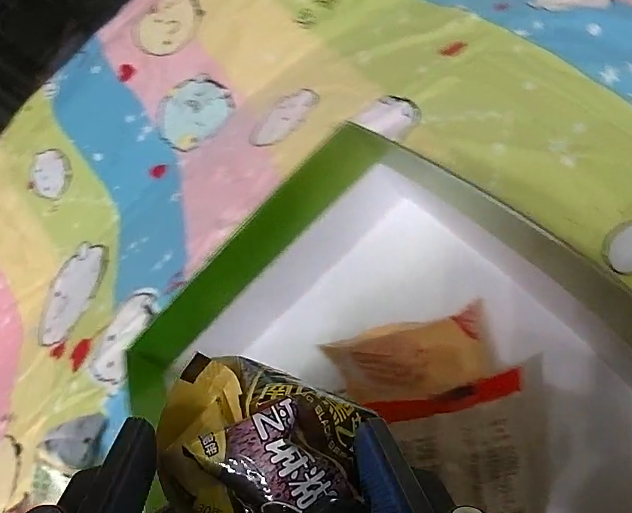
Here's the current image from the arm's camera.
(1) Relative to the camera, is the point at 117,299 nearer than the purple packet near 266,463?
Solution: Nope.
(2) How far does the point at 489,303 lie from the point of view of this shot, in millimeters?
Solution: 220 mm.
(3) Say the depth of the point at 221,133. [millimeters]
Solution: 547 mm.
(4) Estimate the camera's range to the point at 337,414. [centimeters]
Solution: 11.9 cm.
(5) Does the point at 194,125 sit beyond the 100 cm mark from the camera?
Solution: Nope.
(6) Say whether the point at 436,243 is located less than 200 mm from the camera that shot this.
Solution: Nope.
